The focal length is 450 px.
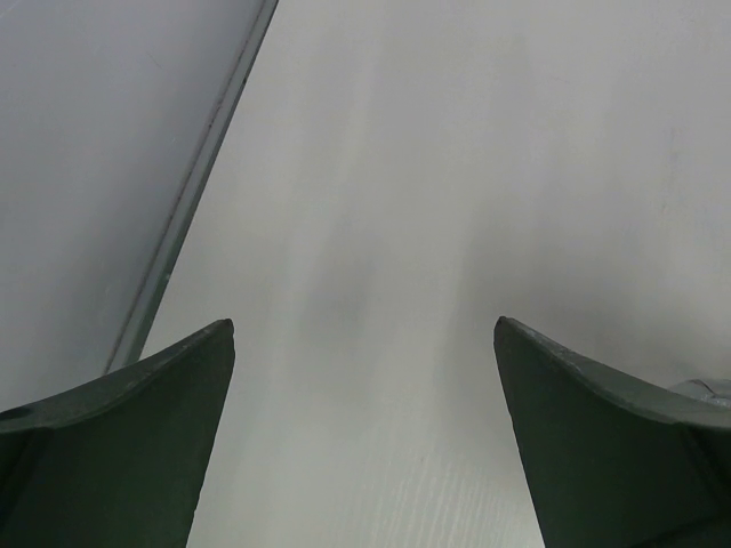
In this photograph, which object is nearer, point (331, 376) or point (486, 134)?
point (331, 376)

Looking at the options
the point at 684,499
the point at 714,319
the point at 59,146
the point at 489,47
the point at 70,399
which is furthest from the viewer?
the point at 489,47

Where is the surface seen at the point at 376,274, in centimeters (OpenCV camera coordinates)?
(0.4, -0.2, 27.9)

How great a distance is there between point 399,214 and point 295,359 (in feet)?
0.369

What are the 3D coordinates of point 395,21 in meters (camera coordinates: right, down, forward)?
(0.020, -0.193, 0.334)

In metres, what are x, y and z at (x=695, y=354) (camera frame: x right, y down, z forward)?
(0.190, 0.045, 0.258)

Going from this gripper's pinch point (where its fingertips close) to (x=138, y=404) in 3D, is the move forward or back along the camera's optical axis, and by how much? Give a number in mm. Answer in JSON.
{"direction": "back", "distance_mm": 61}

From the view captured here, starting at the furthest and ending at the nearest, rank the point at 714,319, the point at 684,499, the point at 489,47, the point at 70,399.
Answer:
the point at 489,47 > the point at 714,319 > the point at 70,399 > the point at 684,499

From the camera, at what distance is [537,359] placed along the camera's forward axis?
4.47 inches

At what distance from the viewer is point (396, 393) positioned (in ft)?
0.847

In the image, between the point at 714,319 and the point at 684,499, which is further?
the point at 714,319

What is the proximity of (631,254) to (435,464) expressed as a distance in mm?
176

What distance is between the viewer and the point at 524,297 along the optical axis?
27.1 cm

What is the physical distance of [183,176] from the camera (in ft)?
1.048

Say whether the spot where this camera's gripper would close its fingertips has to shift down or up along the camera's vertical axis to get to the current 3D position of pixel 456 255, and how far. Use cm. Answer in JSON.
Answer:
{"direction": "up", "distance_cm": 3.2}

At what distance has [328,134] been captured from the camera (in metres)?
0.309

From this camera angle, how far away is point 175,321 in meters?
0.275

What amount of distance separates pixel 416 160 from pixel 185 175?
0.165 meters

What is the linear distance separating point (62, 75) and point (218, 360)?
0.597 ft

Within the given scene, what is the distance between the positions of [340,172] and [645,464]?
0.259 metres

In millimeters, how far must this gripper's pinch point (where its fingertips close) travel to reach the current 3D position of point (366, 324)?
121

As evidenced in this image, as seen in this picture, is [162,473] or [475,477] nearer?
[162,473]

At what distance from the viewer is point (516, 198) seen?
0.950ft

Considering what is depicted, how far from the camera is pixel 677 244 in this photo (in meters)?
0.277

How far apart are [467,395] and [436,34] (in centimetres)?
25.8

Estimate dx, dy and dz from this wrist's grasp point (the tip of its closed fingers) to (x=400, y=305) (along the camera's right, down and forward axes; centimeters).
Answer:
(2.1, -0.1, 12.3)

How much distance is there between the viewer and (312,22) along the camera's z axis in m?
0.337
